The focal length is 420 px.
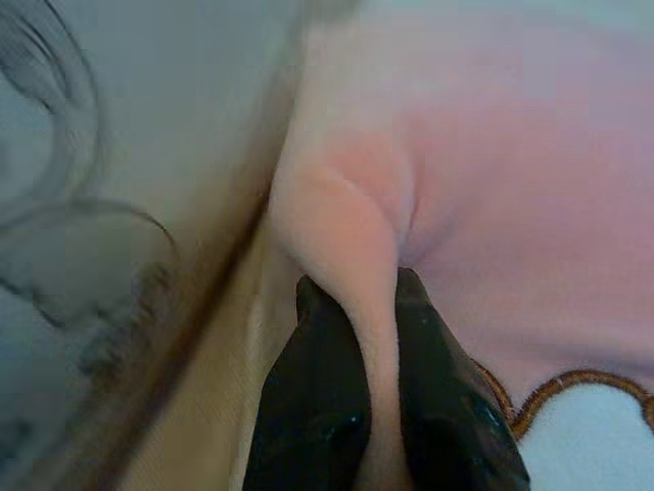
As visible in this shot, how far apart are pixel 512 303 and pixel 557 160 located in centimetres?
3.7

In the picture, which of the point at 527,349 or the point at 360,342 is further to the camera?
the point at 527,349

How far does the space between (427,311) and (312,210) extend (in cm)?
2.7

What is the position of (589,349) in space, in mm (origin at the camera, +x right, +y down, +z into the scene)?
(56, 22, 90)

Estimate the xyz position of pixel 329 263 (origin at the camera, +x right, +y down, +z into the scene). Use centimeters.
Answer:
(0.0, 0.3, 7.0)

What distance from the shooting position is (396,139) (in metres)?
0.094

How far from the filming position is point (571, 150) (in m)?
0.101

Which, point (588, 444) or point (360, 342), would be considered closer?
point (360, 342)

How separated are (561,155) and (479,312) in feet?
0.141

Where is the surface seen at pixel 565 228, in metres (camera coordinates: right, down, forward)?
(0.054, -0.005, 0.096)

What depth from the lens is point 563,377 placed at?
3.55 inches

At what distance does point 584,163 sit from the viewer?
0.329 ft

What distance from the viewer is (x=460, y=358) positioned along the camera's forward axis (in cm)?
6.5

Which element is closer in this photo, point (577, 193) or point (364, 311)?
point (364, 311)

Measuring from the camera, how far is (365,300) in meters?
0.067

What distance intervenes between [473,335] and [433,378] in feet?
0.127

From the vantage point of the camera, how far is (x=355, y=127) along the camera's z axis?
9.3cm

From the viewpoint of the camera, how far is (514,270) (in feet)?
0.315

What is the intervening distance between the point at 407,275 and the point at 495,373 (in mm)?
36

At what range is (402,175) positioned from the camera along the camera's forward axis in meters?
0.088

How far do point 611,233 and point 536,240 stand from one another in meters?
0.017
